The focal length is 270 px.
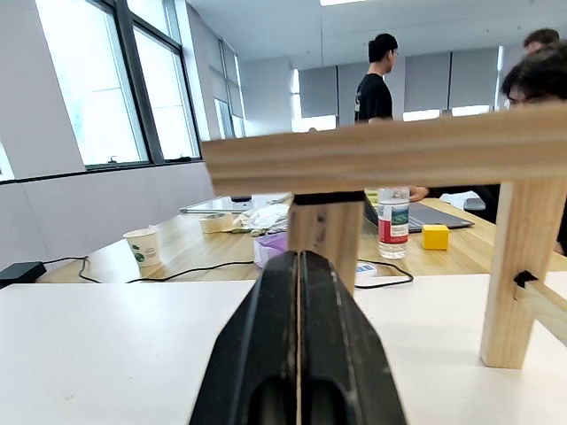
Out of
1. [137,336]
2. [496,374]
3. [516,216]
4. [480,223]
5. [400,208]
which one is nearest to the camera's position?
[516,216]

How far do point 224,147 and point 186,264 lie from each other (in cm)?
61.1

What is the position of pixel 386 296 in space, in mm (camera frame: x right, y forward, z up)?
(148, 425, -98)

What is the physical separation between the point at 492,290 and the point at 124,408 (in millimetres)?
374

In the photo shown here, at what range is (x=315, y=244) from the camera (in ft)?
0.408

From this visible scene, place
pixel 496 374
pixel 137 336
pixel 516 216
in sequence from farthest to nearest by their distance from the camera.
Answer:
pixel 137 336, pixel 496 374, pixel 516 216

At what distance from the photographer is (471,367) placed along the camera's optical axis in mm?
282

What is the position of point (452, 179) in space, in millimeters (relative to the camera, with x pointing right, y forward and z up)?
(71, 120, 24)

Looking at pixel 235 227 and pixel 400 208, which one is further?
pixel 235 227

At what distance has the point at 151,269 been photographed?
64.5cm

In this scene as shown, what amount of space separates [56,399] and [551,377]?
0.511 meters

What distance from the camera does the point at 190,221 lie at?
1093 millimetres

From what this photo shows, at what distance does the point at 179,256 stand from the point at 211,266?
136 mm

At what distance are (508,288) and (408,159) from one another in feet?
0.642

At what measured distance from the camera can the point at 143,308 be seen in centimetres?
44.7

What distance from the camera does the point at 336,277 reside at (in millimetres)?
81

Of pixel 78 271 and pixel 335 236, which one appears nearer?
pixel 335 236

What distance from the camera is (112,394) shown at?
286 mm

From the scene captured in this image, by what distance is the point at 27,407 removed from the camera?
0.274 metres

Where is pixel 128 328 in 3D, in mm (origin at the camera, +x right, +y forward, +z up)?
(-244, 400, -140)

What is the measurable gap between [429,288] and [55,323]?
60.0 cm

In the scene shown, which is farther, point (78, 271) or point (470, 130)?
point (78, 271)

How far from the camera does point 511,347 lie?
262 millimetres
